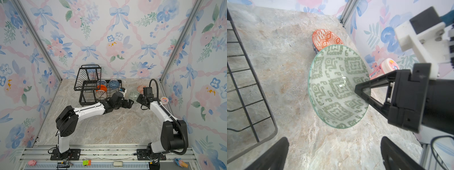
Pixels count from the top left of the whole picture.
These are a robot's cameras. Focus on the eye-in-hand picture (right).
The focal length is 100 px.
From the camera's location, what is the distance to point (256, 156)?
160 mm

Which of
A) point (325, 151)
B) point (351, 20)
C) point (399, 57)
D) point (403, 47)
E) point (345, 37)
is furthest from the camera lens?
point (351, 20)

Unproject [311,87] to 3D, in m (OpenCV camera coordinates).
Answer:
(-0.045, 0.005, 0.147)

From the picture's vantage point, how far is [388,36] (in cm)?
44.9

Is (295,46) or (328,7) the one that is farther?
(328,7)

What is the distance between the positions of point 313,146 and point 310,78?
0.544 ft

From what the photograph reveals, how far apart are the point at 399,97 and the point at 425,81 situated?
1.05 inches

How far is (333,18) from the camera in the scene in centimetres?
49.5

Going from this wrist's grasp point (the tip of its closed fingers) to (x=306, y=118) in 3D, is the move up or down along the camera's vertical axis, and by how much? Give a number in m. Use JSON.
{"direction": "down", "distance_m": 0.025}

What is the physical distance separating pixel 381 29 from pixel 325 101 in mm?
453

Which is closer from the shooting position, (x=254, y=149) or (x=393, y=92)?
(x=393, y=92)

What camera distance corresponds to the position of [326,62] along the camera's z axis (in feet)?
0.542

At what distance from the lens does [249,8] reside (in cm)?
28.1

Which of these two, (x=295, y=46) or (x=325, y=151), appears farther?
(x=295, y=46)

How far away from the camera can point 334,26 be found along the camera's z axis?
472 mm

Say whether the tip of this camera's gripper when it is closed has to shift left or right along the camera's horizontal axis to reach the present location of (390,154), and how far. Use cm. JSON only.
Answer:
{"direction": "right", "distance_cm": 4.7}

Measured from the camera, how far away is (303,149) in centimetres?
20.0

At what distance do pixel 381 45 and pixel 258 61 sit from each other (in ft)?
1.618

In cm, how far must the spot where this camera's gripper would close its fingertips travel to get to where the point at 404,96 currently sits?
8.8

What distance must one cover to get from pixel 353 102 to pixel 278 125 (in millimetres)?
166

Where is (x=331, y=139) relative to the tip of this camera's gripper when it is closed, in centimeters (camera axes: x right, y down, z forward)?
(-1.6, 7.7, 14.7)

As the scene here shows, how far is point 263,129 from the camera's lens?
180 mm

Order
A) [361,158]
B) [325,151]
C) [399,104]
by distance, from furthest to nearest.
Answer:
1. [361,158]
2. [325,151]
3. [399,104]

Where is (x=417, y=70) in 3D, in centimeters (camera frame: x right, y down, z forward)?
(8.0, -1.4, 10.5)

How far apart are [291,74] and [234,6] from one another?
24.9 cm

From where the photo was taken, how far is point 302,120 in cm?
22.4

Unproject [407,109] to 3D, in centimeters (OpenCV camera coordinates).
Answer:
(6.9, 2.4, 10.4)
